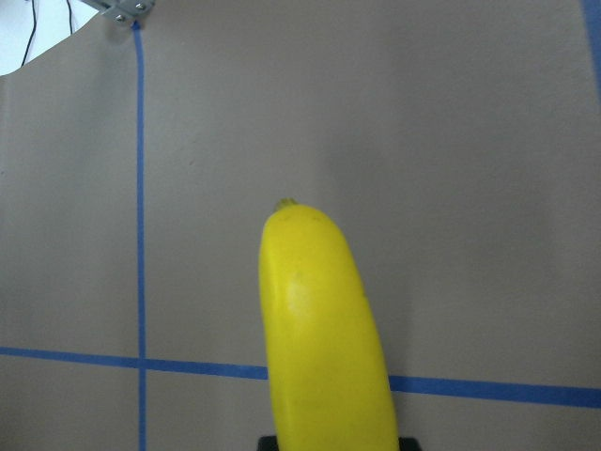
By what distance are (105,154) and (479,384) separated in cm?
43.4

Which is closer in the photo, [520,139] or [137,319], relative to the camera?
[520,139]

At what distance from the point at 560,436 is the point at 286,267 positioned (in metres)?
0.197

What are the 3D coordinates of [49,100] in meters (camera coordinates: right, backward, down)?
(-0.330, -0.567, -0.163)

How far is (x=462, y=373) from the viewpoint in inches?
10.31

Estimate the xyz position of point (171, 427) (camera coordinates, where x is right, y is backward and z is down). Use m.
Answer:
(-0.116, -0.389, 0.182)

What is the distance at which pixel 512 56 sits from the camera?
0.868 ft

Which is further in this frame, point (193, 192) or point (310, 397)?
point (193, 192)

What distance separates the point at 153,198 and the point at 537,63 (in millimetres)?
345

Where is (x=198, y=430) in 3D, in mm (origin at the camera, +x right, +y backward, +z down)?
(-88, -371, 177)

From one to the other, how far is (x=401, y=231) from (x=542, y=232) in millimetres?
83

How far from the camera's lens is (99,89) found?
50.5 centimetres

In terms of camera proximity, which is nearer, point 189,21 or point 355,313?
point 355,313

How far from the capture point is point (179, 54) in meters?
0.434

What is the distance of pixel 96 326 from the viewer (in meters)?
0.464

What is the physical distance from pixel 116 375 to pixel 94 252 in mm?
135

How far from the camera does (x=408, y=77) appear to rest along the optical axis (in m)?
0.300

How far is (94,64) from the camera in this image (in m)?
0.516

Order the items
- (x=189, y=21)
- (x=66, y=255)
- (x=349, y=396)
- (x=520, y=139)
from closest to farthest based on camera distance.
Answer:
(x=349, y=396) → (x=520, y=139) → (x=189, y=21) → (x=66, y=255)

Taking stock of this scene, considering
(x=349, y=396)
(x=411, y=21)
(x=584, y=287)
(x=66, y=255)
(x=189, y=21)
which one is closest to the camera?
(x=349, y=396)

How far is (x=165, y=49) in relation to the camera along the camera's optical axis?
0.446 m

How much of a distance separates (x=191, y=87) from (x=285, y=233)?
1.034 ft

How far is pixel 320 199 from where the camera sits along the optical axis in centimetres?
32.9
